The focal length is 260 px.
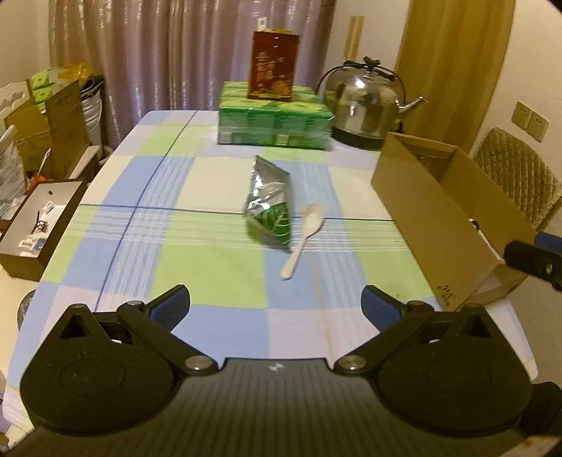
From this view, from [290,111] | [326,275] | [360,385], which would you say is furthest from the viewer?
[290,111]

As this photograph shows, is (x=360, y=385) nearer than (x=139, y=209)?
Yes

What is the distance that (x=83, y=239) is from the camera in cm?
33.6

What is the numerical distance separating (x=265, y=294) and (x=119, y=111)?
164.4 cm

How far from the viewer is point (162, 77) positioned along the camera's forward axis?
1.255 m

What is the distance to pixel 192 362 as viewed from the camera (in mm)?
60

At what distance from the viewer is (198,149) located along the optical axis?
1.837ft

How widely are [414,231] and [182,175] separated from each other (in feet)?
1.444

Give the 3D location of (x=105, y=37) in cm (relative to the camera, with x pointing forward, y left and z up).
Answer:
(101.0, 102.0, 111.4)

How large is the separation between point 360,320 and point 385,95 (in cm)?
58.6

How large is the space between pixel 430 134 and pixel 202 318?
98.8cm

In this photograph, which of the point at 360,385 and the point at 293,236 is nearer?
the point at 360,385

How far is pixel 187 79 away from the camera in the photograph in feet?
4.336

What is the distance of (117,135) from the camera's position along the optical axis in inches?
57.56

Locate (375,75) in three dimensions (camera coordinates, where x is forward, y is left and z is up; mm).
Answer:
(602, -273, 408)

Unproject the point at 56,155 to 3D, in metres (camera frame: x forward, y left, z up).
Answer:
(0.802, 0.944, 0.297)

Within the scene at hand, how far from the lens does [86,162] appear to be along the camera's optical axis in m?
1.033

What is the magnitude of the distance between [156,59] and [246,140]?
1131 mm

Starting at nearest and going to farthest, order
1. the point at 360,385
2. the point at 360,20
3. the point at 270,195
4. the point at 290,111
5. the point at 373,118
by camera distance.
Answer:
1. the point at 360,385
2. the point at 270,195
3. the point at 290,111
4. the point at 373,118
5. the point at 360,20

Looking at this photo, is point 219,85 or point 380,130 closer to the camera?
point 380,130

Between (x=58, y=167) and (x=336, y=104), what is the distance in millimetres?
1130

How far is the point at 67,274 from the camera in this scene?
0.286 meters

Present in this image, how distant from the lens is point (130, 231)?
1.202ft
